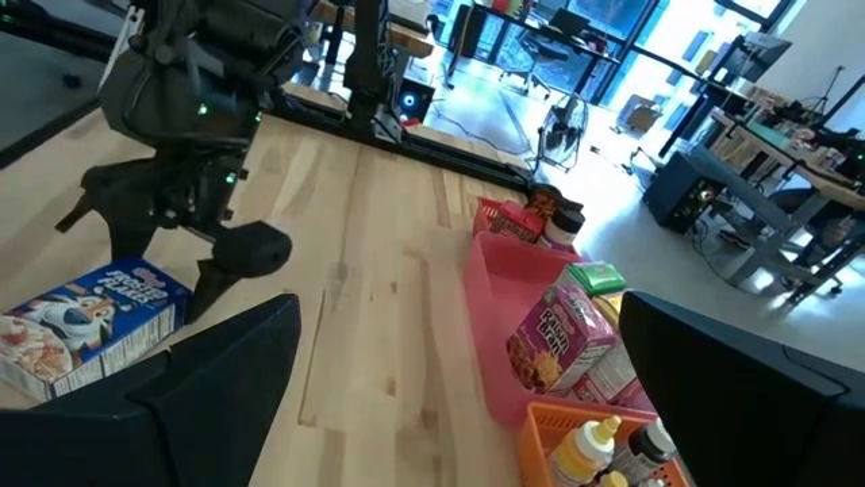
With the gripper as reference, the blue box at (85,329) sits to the left.
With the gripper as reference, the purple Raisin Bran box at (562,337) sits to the right.
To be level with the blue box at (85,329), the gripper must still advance 7.4 inches.
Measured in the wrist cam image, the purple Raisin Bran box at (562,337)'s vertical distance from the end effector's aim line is 7.3 inches down.
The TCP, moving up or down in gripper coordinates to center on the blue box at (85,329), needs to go 4.8 inches down.
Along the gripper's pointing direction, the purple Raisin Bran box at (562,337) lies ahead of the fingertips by 10.9 inches.
